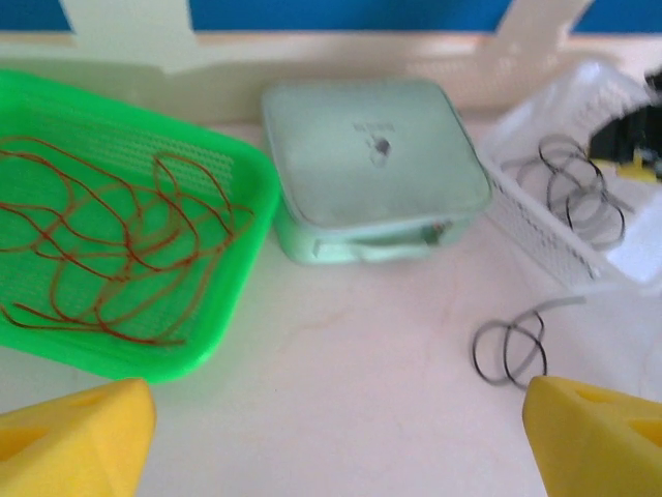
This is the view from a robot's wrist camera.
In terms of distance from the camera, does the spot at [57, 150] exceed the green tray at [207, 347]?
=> Yes
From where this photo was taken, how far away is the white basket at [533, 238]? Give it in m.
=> 0.524 m
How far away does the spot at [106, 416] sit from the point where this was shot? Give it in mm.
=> 77 mm
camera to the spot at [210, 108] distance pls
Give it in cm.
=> 57.4 cm
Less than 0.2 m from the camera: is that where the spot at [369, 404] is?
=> No
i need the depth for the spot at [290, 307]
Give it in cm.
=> 46.7 cm
